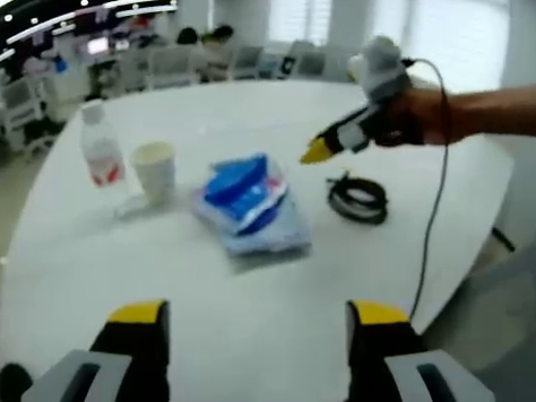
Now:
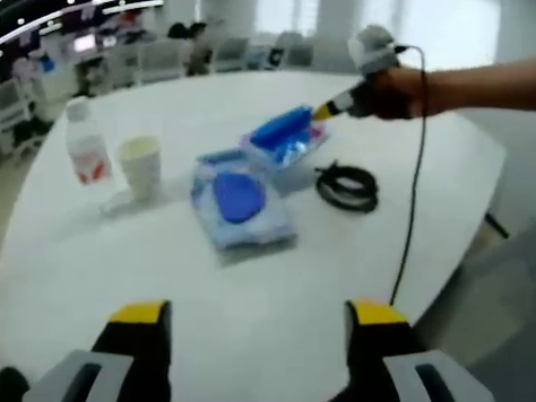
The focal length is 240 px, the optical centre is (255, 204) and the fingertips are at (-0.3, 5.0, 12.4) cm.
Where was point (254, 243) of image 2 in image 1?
[267, 251]
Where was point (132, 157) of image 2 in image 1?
[146, 162]
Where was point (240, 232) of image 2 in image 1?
[253, 239]
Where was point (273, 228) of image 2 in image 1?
[285, 237]
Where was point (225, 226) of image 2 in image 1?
[238, 233]
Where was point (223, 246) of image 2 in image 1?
[235, 253]
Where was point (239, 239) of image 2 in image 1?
[252, 247]
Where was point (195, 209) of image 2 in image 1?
[208, 215]
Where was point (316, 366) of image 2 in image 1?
[321, 373]
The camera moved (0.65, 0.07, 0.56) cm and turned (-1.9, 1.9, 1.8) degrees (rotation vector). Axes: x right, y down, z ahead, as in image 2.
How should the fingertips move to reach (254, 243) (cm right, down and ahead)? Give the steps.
Match in image 1: (267, 251)
Lens distortion: small
With the camera's turn undone = (267, 251) rotated by (1.9, -1.9, -1.8) degrees = (260, 242)
Shift in x = 260 - 254 = 6 px, too small to triangulate
Depth ~ 30.0 cm
Right of the camera = (x - centre x) * depth / focal length = (254 - 255) * 30.0 / 240 = -0.1 cm
Down from the camera = (y - centre y) * depth / focal length = (243 - 204) * 30.0 / 240 = 4.9 cm
Offset = (right, down, depth) - fingertips = (-0.1, 4.9, 30.0) - (-0.3, 5.0, 12.4) = (0.2, -0.1, 17.6) cm
Is that point where the fingertips would close? no
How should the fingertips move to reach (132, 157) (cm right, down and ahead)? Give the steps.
Match in image 1: (146, 162)
Lens distortion: too large to triangulate
Depth ~ 29.4 cm
Right of the camera ~ -16.9 cm
Down from the camera ~ -6.5 cm
Offset = (right, down, depth) - fingertips = (-16.9, -6.5, 29.4) - (-0.3, 5.0, 12.4) = (-16.6, -11.5, 17.0) cm
Is that point where the fingertips would close? no
